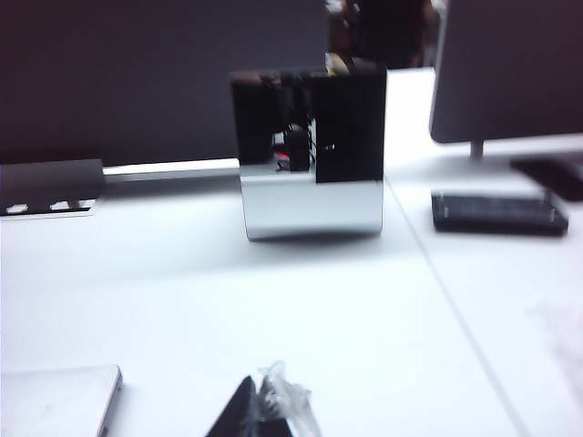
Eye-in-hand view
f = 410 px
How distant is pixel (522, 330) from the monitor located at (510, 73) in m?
Around 0.508 m
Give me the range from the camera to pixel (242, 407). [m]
Around 0.089 m
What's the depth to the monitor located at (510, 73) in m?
Around 0.746 m
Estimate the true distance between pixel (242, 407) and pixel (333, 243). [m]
Around 0.512 m
